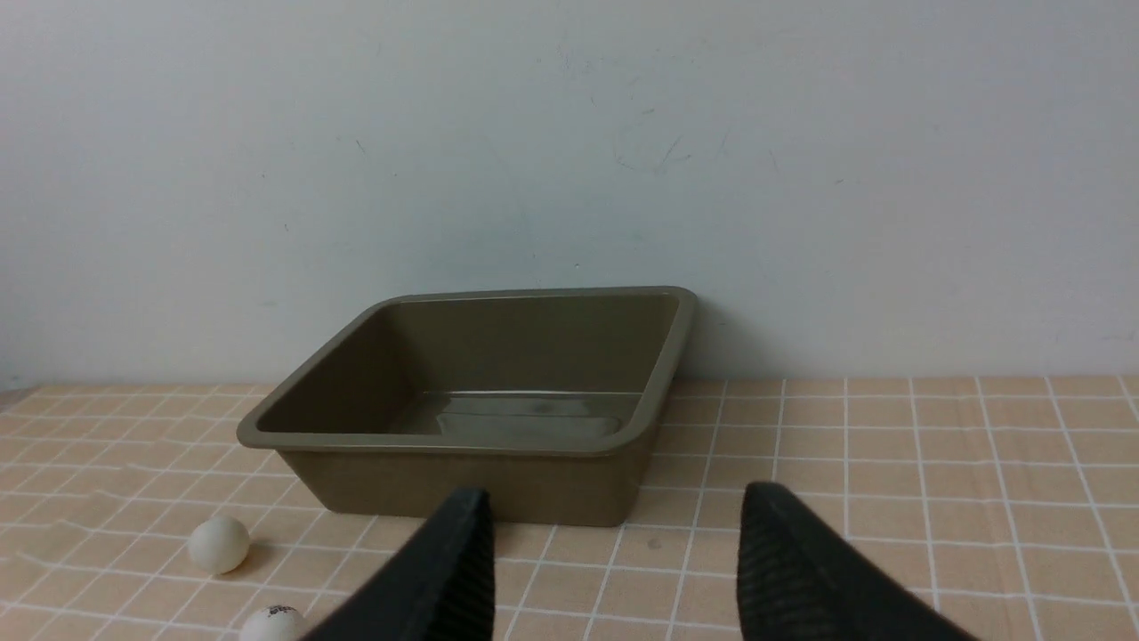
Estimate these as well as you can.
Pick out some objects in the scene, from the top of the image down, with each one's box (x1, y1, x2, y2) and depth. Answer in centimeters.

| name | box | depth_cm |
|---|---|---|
| dark brown plastic bin | [238, 287, 696, 526] | 70.6 |
| white ball | [187, 515, 250, 574] | 56.2 |

